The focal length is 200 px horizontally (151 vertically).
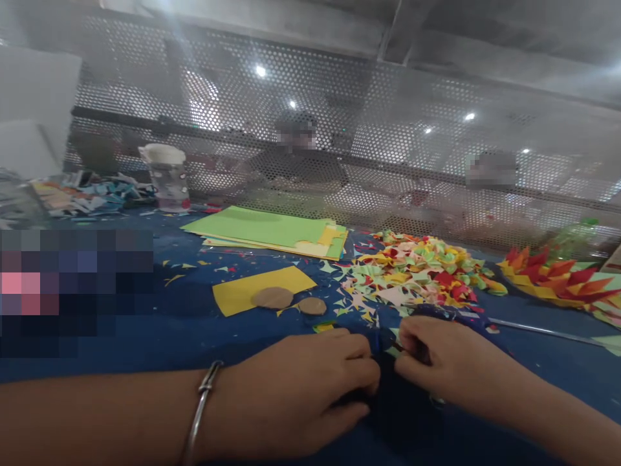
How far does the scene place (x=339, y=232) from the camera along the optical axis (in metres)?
0.567

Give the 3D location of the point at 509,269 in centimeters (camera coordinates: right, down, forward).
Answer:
(49.4, 11.9, 44.0)

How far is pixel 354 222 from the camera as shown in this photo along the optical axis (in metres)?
0.672

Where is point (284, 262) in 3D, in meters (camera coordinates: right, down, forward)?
(-0.049, 0.077, 0.404)

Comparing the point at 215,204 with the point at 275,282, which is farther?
the point at 215,204

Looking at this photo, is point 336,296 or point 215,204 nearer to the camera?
point 336,296

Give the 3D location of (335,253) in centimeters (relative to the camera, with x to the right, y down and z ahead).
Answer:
(5.6, 6.2, 45.3)

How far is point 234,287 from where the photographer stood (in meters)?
0.326

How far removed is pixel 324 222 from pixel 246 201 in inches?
11.26

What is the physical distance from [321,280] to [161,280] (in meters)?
0.241

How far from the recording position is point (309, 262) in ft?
1.371

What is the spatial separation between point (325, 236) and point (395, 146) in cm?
120.7

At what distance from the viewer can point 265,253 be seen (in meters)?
0.434

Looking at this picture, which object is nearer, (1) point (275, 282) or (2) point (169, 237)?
(1) point (275, 282)

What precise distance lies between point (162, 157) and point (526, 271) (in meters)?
0.983

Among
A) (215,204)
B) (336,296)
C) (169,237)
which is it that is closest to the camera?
(336,296)

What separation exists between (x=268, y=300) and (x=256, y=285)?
4.3 cm

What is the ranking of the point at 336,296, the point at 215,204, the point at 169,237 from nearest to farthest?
the point at 336,296 < the point at 169,237 < the point at 215,204

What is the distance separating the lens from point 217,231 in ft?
1.601

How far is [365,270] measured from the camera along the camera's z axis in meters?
0.387

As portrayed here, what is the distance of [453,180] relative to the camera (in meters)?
1.310

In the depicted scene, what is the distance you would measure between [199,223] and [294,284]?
12.74 inches

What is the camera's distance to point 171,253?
397 mm
